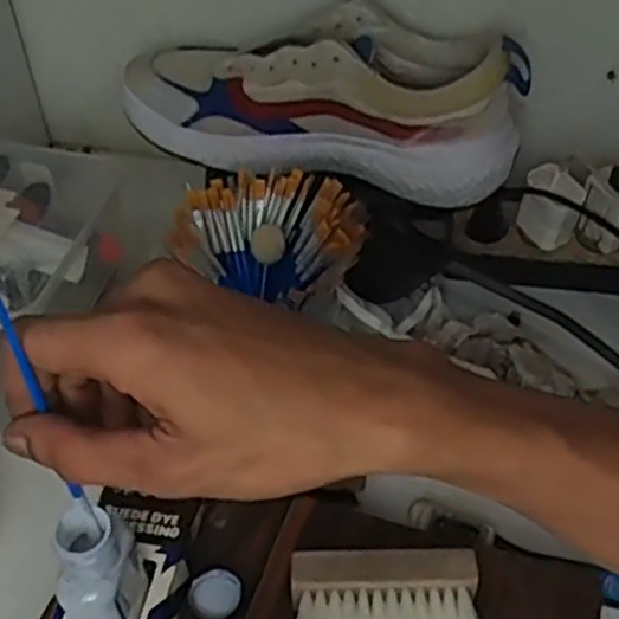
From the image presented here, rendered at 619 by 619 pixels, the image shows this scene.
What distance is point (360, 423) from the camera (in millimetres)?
276

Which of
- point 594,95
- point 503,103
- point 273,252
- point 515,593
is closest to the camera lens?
point 515,593

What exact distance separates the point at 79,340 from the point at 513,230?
44.8 centimetres

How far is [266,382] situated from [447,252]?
39.9 cm

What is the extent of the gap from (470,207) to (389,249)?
2.73 inches

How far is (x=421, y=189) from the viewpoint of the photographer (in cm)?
60.5

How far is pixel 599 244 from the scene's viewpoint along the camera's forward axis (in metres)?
0.63

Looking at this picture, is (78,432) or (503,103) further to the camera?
(503,103)

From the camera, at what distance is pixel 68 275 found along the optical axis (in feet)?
1.87

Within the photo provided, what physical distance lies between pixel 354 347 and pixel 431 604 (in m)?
0.18

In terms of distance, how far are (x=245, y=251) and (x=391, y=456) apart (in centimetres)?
28.0

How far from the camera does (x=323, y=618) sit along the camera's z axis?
408mm

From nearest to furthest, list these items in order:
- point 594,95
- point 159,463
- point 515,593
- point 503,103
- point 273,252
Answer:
point 159,463, point 515,593, point 273,252, point 503,103, point 594,95

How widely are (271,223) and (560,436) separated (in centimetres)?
29.2

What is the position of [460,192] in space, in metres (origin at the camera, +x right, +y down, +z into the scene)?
(0.109, -0.084, 0.602)

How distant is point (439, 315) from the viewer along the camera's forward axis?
0.63 m

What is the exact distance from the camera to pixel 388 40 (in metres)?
0.61

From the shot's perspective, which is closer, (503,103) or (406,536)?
(406,536)

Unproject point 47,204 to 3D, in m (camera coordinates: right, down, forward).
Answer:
(-0.195, -0.078, 0.627)

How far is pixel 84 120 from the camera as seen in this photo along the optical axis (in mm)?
789

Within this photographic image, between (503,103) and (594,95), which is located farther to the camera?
(594,95)

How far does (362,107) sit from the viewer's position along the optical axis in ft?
1.90

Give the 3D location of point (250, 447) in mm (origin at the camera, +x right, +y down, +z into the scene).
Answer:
(-19, 46, 271)
